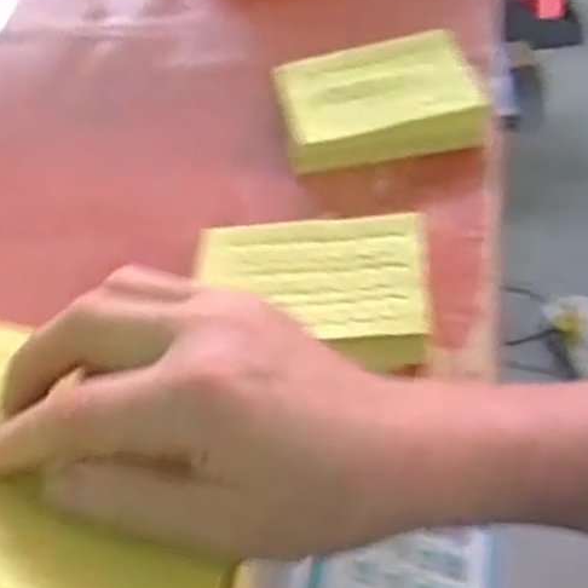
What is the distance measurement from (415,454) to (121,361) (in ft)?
0.327

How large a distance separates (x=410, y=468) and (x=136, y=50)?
76.7 cm

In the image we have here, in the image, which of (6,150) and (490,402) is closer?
(490,402)

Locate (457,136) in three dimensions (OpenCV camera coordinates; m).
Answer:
(0.137, -0.132, 0.789)

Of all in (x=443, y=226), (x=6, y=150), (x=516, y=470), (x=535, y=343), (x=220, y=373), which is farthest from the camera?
(x=535, y=343)

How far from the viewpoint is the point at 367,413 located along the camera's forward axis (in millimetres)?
310

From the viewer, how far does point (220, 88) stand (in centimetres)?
91.0

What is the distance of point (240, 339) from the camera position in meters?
0.308

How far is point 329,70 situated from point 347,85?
0.026 metres

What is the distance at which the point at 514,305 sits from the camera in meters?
1.835

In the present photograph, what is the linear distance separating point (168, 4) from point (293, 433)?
881 millimetres

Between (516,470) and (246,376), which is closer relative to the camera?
(246,376)

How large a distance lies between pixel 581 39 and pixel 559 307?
847mm

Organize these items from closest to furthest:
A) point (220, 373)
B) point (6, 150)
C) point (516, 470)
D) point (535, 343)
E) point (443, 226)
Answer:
point (220, 373) < point (516, 470) < point (443, 226) < point (6, 150) < point (535, 343)

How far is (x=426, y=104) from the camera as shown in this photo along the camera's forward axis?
2.602 feet

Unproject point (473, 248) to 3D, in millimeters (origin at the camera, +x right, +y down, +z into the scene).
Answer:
(135, -34, 714)

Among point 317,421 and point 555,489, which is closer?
point 317,421

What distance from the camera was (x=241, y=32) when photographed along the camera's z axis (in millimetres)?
1003

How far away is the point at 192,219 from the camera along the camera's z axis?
0.797 metres

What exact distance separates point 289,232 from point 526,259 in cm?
141.2

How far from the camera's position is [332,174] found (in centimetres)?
79.9

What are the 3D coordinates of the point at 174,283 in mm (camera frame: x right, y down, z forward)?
(-41, -4, 336)

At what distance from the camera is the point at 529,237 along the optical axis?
6.631ft
